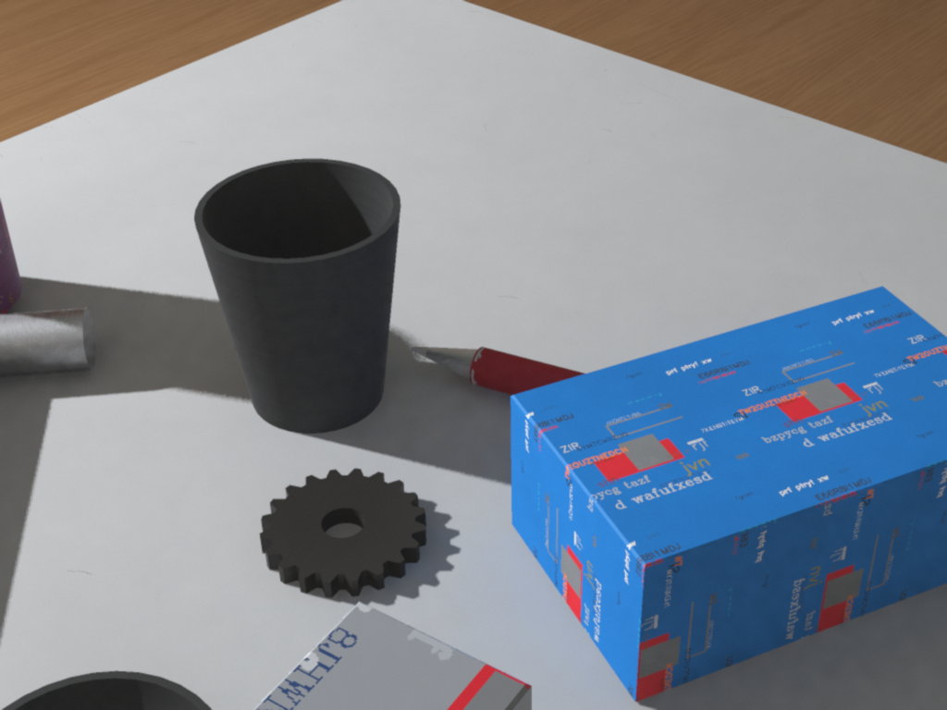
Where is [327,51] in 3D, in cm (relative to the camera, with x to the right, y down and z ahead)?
(-9.0, -18.8, 88.2)

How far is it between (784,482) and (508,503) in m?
0.12

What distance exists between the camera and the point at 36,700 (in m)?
0.45

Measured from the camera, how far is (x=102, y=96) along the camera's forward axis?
2668 millimetres

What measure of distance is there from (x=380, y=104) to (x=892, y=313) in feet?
1.25

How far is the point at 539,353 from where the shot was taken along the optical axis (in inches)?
24.49

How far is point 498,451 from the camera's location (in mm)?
569

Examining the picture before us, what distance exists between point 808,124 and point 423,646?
598mm

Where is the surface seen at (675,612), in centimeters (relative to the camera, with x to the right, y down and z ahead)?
(6.3, 8.1, 44.7)

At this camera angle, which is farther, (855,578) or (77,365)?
(77,365)

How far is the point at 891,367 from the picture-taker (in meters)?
0.51

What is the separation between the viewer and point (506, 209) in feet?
2.37

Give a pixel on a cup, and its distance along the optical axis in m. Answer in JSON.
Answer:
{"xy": [307, 304], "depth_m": 0.533}

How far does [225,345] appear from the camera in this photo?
0.63m

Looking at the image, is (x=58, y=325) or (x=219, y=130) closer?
(x=58, y=325)

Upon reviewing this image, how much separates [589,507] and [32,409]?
0.26 meters

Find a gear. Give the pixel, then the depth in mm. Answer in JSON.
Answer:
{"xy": [352, 556], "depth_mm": 512}

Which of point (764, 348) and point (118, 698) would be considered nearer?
point (118, 698)

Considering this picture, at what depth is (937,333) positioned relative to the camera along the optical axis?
1.711 ft
